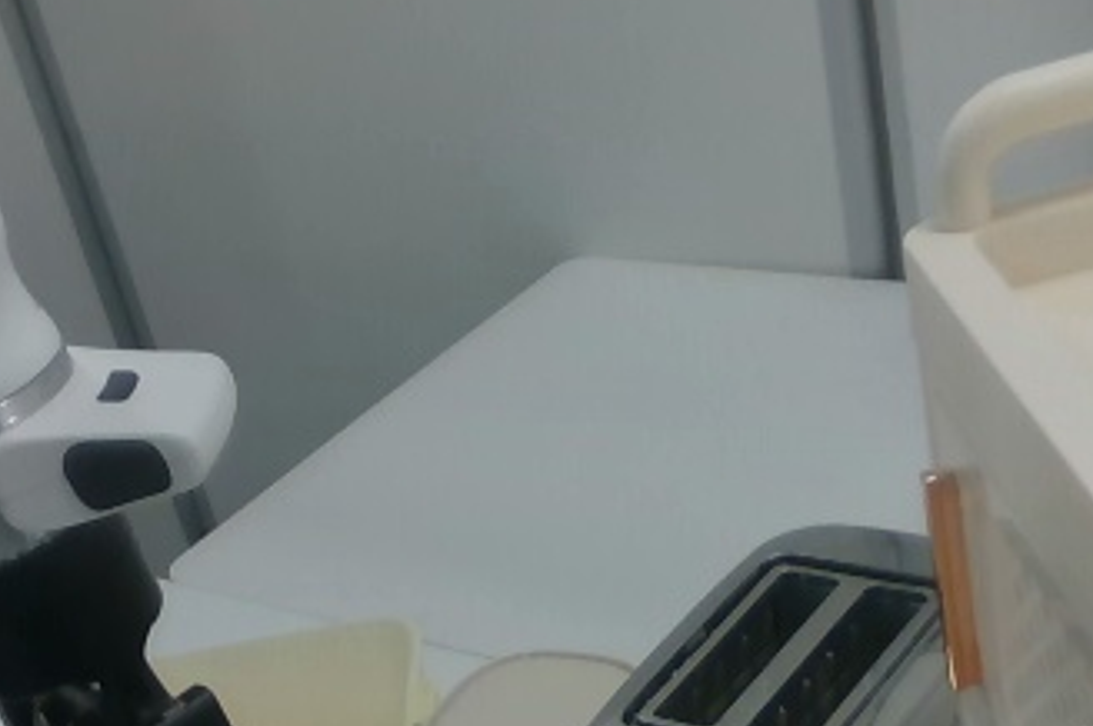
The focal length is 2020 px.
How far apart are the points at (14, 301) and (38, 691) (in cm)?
13.1
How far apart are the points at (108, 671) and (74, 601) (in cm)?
2.8
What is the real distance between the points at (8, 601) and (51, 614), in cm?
1.5
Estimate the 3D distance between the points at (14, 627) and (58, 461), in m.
0.07
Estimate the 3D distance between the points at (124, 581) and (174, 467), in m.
0.06
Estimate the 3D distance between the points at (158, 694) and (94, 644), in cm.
3.0
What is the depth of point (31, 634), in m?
0.67
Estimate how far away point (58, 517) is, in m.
0.65
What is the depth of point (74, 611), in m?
0.67
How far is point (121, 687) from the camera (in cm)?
68.9
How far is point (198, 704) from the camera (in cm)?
67.7
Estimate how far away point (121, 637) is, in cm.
68.6
